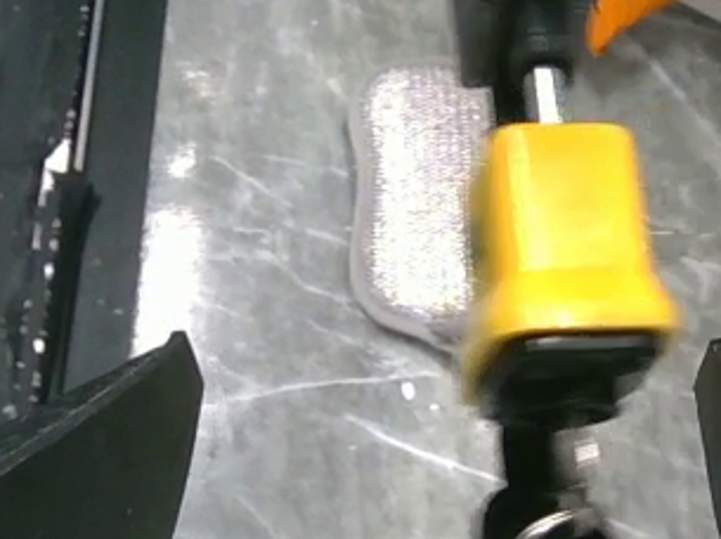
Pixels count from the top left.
- point (379, 329) z-depth: 0.466 metres
- depth of point (251, 377): 0.460 metres
- point (379, 329) → point (254, 209) length: 0.091 metres
